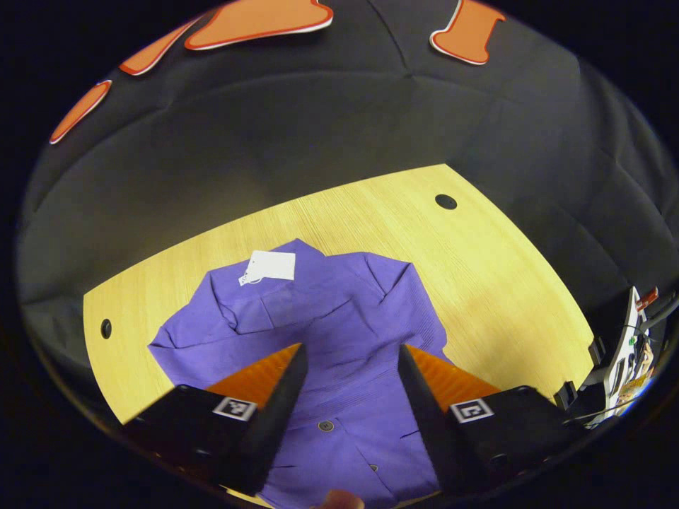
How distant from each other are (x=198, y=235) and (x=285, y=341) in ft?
1.105

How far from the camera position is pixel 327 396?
255 mm

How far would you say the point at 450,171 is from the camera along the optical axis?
1.929 ft

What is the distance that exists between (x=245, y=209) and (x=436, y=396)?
1.540ft

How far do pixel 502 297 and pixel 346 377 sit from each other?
13.06 inches

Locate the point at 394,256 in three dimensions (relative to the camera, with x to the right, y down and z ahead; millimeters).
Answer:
(101, 4, 409)

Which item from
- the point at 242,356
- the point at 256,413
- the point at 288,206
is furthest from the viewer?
the point at 288,206

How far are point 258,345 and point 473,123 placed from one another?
69.3cm

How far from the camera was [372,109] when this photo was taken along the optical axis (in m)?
0.300

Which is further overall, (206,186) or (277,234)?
(277,234)

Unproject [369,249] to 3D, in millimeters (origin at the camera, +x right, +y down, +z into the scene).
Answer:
(56, -10, 418)

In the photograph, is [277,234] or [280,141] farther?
[277,234]

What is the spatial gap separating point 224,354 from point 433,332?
1.071 feet

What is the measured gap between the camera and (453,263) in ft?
1.308

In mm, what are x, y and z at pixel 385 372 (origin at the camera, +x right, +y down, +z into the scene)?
(62, 187, 271)

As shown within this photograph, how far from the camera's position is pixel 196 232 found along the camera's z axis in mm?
422

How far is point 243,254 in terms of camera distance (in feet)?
1.359

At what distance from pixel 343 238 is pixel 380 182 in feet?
0.717

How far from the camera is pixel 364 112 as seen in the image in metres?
0.303

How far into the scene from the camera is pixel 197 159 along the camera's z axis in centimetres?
26.5

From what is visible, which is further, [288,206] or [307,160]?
[288,206]

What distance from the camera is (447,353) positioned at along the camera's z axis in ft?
0.975

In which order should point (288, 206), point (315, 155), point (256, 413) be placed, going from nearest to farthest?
1. point (256, 413)
2. point (315, 155)
3. point (288, 206)
